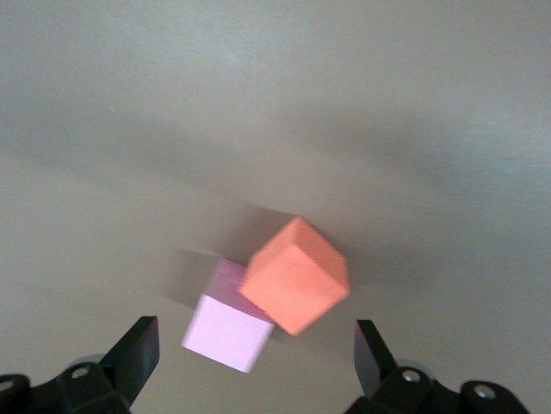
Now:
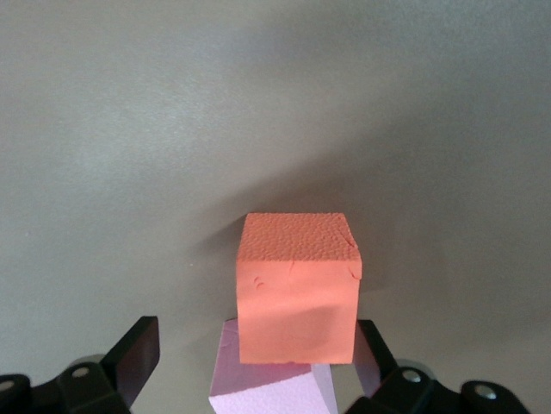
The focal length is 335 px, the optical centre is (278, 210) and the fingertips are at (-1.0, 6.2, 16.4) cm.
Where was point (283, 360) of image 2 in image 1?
[262, 307]
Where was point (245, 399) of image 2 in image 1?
[223, 310]
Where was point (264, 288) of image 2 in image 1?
[293, 267]
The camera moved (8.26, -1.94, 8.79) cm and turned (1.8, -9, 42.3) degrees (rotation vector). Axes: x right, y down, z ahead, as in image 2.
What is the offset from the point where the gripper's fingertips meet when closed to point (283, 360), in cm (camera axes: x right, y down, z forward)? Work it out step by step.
Match in image 1: (262, 307)
Lens distortion: small
With the camera's turn undone = (262, 307) rotated by (-1.8, 9, -42.3) degrees = (386, 286)
Disparity in x = 386 − 283 = 103 px
Pixels from centre = 386 − 278 = 108 px
Depth = (focal length × move right − pixels from centre × move ahead) ÷ disparity = (335 × 8.26 − 108 × 8.79) ÷ 103 = (2767.1 − 949.32) ÷ 103 = 1817.78 ÷ 103 = 17.6 cm
Right of the camera = (x − centre x) × depth ÷ focal length = (283 − 278) × 17.6 ÷ 335 = 0.3 cm
Down from the camera = (y − centre y) × depth ÷ focal length = (360 − 210) × 17.6 ÷ 335 = 7.9 cm
Offset = (right, down, depth) − fingertips = (0.3, 7.9, 17.6) − (-1.0, 6.2, 16.4) = (1.3, 1.7, 1.2) cm
If I closed now, would that point be between the fingertips? no
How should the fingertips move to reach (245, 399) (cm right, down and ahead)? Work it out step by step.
Match in image 1: (223, 310)
Lens distortion: small
With the camera's turn undone = (223, 310) rotated by (-1.8, 9, -42.3) degrees = (357, 314)
Disparity in x = 357 − 245 = 112 px
Pixels from centre = 357 − 278 = 79 px
Depth = (focal length × move right − pixels from centre × move ahead) ÷ disparity = (335 × 8.26 − 79 × 8.79) ÷ 112 = (2767.1 − 694.41) ÷ 112 = 2072.69 ÷ 112 = 18.5 cm
Right of the camera = (x − centre x) × depth ÷ focal length = (245 − 278) × 18.5 ÷ 335 = -1.8 cm
Down from the camera = (y − centre y) × depth ÷ focal length = (399 − 210) × 18.5 ÷ 335 = 10.4 cm
Offset = (right, down, depth) − fingertips = (-1.8, 10.4, 18.5) − (-1.0, 6.2, 16.4) = (-0.8, 4.2, 2.1) cm
If I closed now, would that point be between the fingertips? no
